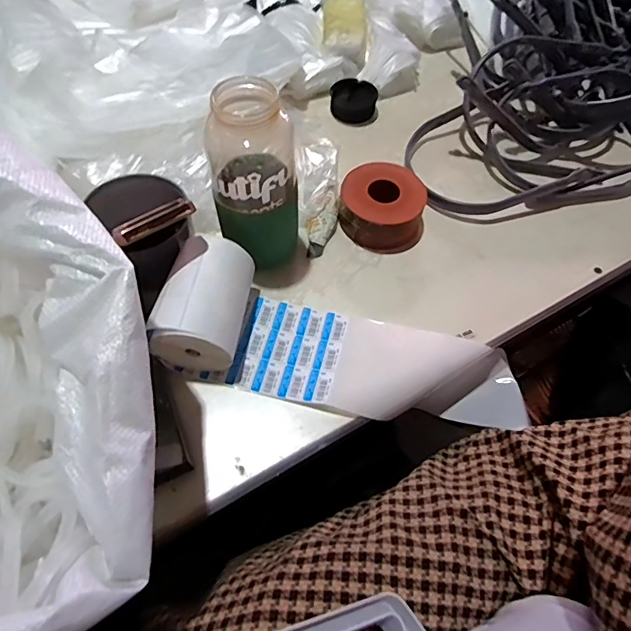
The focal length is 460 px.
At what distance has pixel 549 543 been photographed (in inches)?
14.43

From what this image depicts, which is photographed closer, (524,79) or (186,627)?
(186,627)

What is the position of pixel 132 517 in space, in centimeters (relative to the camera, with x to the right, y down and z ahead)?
(-10.5, 11.6, 26.3)

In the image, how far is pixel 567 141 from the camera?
0.63 meters

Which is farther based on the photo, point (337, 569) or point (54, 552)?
point (337, 569)

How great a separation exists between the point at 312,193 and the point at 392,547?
39.6cm

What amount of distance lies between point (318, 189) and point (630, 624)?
1.572 feet

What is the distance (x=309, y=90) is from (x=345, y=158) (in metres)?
0.13

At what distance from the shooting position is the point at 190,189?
538mm

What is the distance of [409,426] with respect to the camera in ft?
2.51

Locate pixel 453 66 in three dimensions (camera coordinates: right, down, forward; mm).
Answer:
(224, -404, 744)

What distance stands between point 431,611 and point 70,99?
0.65 metres

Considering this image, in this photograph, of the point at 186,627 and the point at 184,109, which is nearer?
the point at 186,627

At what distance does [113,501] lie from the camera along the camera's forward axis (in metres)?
0.26

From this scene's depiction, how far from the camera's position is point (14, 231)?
303 mm

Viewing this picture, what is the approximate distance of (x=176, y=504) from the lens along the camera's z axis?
0.40m

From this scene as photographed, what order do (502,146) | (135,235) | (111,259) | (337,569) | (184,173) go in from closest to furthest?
(111,259) → (337,569) → (135,235) → (184,173) → (502,146)

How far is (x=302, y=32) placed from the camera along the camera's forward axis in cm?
70.1

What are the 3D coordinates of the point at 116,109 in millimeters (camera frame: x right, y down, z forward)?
(-250, -259, 576)

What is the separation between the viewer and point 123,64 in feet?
1.97

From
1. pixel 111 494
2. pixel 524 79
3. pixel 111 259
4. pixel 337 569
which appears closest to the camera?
pixel 111 494

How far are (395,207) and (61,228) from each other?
0.34m

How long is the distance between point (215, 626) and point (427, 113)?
2.188 feet
